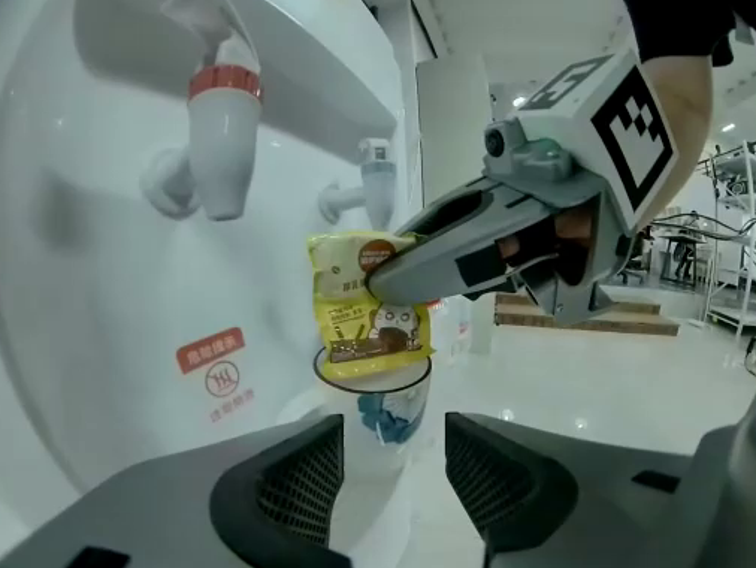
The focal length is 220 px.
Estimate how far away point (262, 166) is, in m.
0.115
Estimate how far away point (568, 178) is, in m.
0.088
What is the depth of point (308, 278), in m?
0.165
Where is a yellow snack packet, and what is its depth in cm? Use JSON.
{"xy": [368, 337], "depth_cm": 15.8}
